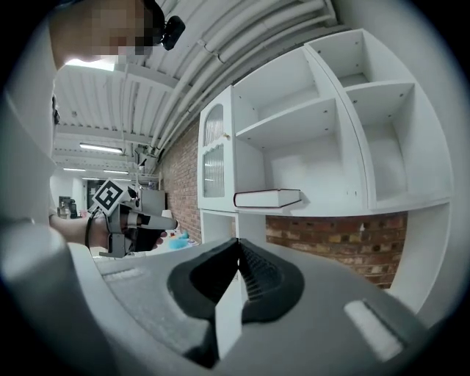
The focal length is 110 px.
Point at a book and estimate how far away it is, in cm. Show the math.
Location: (266, 197)
Edges: (267, 189), (267, 208)
Size in pixels = 208 - 189 = 19 px
Real size ~ 5.6 cm
Depth = focal length * real size / size in pixels = 110 * 5.6 / 19 = 32.4 cm
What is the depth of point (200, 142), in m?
0.631
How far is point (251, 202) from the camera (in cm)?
35.3
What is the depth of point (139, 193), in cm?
174.7
